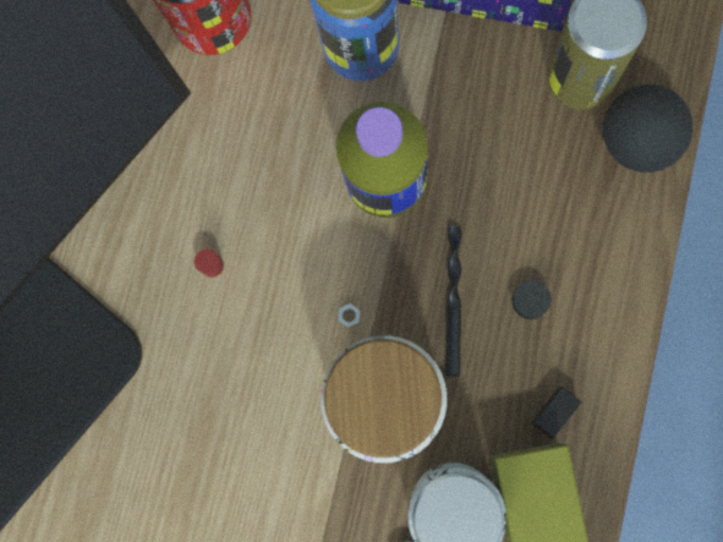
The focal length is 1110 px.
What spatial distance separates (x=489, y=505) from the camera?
0.73 m

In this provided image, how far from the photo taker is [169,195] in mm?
892

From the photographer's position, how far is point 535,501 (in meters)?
0.78

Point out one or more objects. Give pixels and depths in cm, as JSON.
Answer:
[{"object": "cap", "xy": [531, 300], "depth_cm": 84.4}, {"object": "ball", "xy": [647, 127], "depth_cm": 80.9}, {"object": "can", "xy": [596, 45], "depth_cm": 74.9}]

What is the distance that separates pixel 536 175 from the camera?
875 mm

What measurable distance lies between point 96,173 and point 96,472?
0.25 meters

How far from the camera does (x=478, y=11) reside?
34.87 inches

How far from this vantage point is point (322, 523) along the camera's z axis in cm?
85.1

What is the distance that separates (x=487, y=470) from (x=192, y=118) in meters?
0.36

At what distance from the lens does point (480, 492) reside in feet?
2.39

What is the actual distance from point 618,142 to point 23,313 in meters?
0.48

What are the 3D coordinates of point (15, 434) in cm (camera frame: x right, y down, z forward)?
(-26.7, 12.6, 86.3)

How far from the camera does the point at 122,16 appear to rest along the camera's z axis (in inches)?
24.93

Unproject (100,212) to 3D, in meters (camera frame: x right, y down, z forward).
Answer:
(-0.208, -0.047, 0.893)
